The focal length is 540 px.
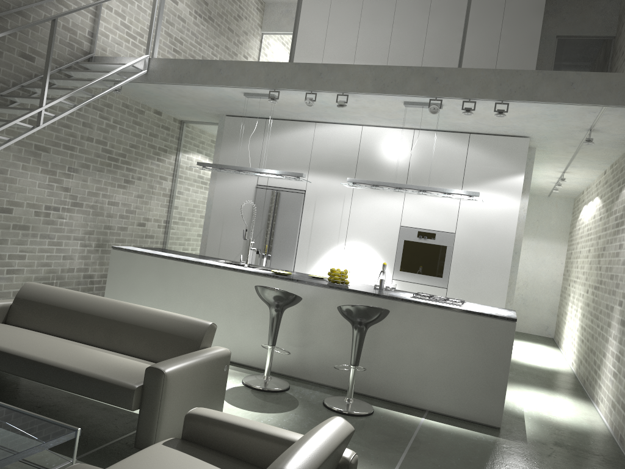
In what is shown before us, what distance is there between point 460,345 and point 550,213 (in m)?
7.92

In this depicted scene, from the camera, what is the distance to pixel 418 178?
22.8ft

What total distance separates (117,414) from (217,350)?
826 mm

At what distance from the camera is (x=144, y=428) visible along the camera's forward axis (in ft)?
10.5

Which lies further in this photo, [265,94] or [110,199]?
[110,199]

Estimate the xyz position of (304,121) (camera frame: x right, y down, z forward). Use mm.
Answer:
(-107, -1589, 7597)

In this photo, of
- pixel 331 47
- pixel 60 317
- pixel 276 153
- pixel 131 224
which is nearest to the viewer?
pixel 60 317

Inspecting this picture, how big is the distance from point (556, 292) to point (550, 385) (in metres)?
5.22

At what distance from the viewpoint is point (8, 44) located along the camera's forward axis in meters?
5.86

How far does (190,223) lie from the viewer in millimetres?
8837

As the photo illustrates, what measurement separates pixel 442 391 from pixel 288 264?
3.15 meters

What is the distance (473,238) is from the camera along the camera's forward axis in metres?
6.70

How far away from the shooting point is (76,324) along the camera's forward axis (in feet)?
13.7

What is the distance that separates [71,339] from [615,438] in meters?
4.78

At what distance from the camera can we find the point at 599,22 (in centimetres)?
900

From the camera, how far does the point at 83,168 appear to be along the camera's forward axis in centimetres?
713

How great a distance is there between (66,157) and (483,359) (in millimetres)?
5453

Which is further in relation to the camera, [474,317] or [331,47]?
[331,47]

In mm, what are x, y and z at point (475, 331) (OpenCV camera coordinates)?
(1457, 863, 4829)

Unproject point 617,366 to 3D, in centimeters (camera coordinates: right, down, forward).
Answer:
(299, 129, 530)

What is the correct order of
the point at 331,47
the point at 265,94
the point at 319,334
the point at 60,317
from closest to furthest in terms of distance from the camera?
the point at 60,317
the point at 319,334
the point at 265,94
the point at 331,47

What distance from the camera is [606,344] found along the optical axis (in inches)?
235

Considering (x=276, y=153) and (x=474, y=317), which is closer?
(x=474, y=317)
